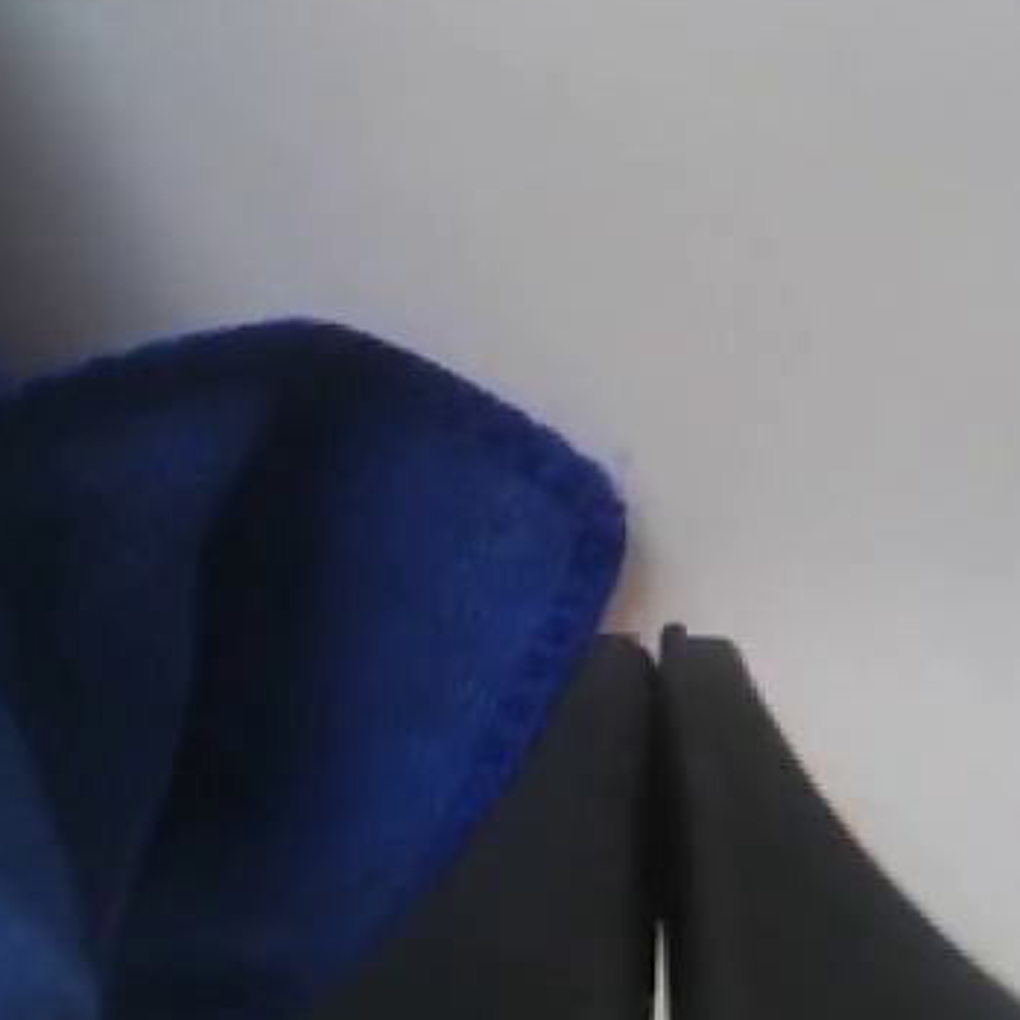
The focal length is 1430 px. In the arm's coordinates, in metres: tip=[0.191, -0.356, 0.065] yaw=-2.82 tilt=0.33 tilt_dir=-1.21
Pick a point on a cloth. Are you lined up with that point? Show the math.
Cloth: pixel (130, 673)
Where the gripper would land: (654, 643)
Offset right in the picture ≈ -0.056 m
Offset up in the picture ≈ -0.003 m
Picture right, in the arm's axes = (cos(yaw), sin(yaw)) = (cos(-2.82), sin(-2.82)) = (-0.949, -0.316)
Picture up, in the arm's axes = (-sin(yaw), cos(yaw)) = (0.316, -0.949)
Move = offset right × picture right + offset up × picture up = -0.056 × (-0.949, -0.316) + (-0.003) × (0.316, -0.949) = (0.052, 0.021) m
Target = tip + move = (0.191, -0.356) + (0.052, 0.021) = (0.243, -0.335) m
Distance to move = √(0.052² + 0.021²) = 0.056 m
Lined up (within 0.02 m)? 0.056 ≥ 0.02, so no
